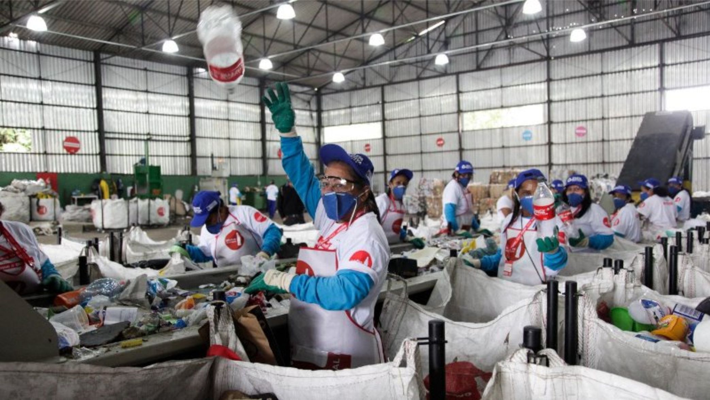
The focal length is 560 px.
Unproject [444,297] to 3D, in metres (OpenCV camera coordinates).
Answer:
(0.56, 0.61, 3.53)

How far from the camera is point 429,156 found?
23.2 meters

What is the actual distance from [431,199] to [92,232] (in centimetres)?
1067

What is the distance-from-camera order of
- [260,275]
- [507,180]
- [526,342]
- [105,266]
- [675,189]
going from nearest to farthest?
[526,342] → [260,275] → [105,266] → [675,189] → [507,180]

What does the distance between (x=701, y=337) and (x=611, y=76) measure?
19011 mm

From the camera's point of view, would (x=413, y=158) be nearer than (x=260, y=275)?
No

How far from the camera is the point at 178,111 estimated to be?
20.9 metres

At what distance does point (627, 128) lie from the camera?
18953 mm

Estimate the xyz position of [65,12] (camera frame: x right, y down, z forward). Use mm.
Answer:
(-7897, -5099, 15312)

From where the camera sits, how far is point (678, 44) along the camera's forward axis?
1794cm

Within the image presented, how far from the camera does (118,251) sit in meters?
6.08

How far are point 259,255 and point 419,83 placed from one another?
20007 millimetres

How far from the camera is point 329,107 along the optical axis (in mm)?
25922

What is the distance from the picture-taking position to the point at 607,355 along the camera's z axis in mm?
2232

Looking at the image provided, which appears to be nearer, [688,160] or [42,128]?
[688,160]

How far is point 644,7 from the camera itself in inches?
711

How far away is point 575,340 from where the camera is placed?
220cm

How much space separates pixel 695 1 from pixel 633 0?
1.72 meters

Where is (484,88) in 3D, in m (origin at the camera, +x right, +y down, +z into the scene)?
(4.98, -4.29, 21.62)

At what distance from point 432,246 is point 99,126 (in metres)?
16.1

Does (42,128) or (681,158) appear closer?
(681,158)

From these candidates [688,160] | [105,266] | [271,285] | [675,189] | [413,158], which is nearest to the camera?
[271,285]

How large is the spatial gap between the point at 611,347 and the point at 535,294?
0.40 meters
